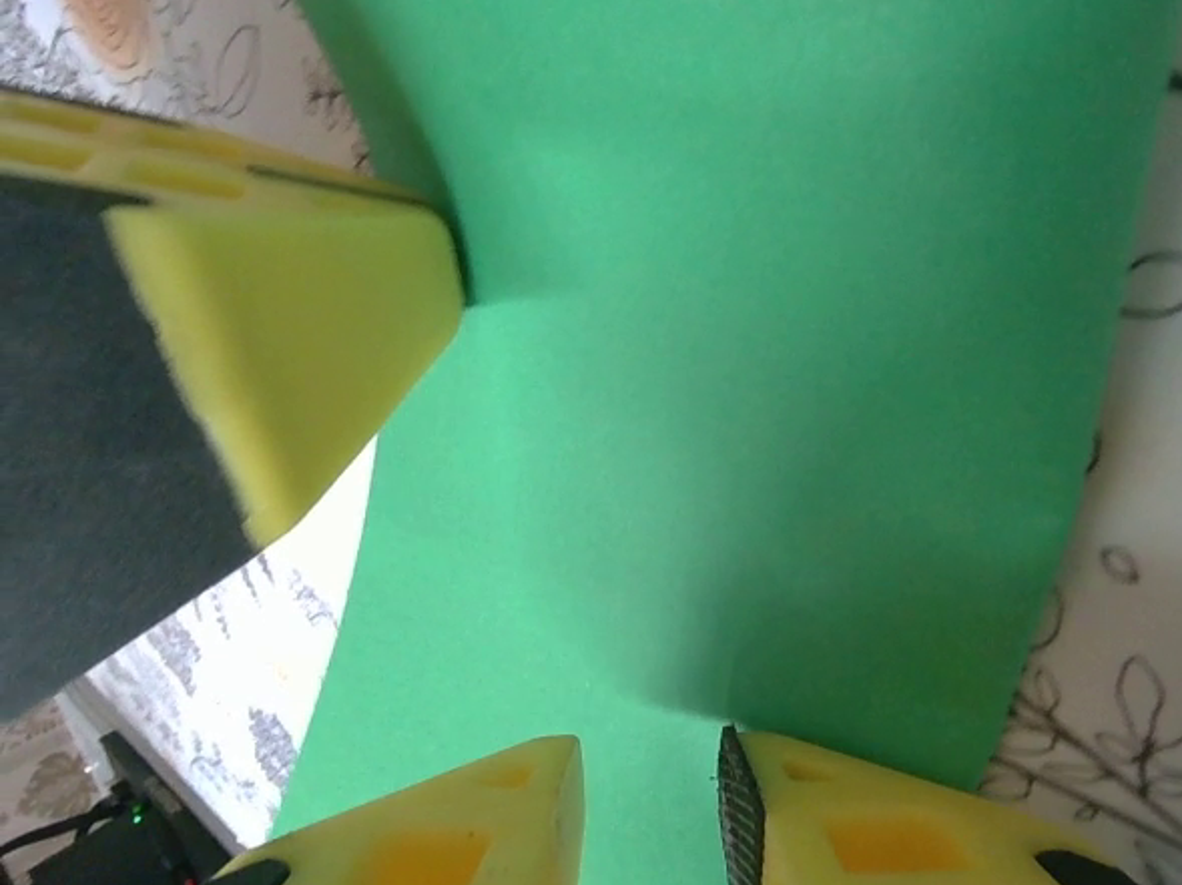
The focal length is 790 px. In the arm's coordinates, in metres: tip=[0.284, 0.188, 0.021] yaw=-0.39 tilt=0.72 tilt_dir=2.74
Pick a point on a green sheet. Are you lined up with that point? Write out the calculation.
Green sheet: at (737, 458)
Going straight down, the gripper lands at: (696, 733)
Gap right in the picture: about 0.005 m
Gap up in the picture: about 0.039 m
Picture right, in the arm's axes = (cos(yaw), sin(yaw)) = (cos(-0.39), sin(-0.39)) = (0.925, -0.380)
Picture up, in the arm's axes = (-sin(yaw), cos(yaw)) = (0.380, 0.925)
Move = gap right * picture right + gap up * picture up = 0.005 * (0.925, -0.380) + 0.039 * (0.380, 0.925) = (0.019, 0.034) m
New position = tip + move = (0.284, 0.188) + (0.019, 0.034) = (0.303, 0.222) m
Distance to move = sqrt(0.019^2 + 0.034^2) = 0.039 m
Lined up (within 0.02 m)? 0.039 >= 0.02, so no
